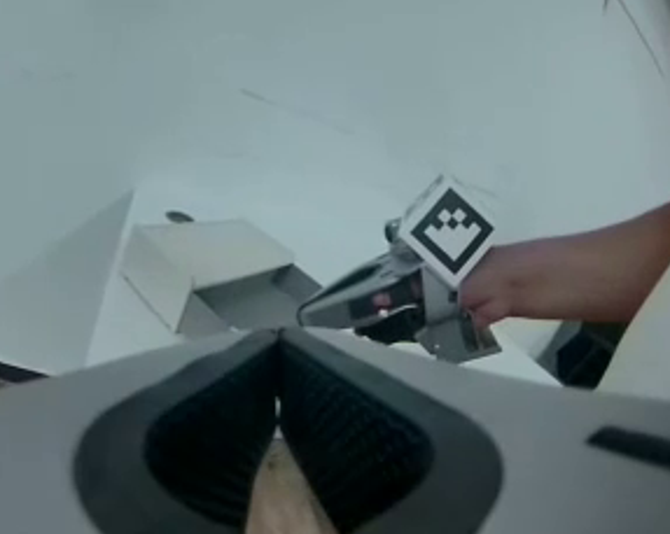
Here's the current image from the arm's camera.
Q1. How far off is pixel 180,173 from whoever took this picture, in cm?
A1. 74.8

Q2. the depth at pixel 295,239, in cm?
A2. 89.2

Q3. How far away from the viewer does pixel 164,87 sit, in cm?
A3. 63.7

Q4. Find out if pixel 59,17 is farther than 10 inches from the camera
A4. yes

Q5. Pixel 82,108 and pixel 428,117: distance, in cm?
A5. 90.2

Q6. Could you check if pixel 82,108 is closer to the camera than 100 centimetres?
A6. yes

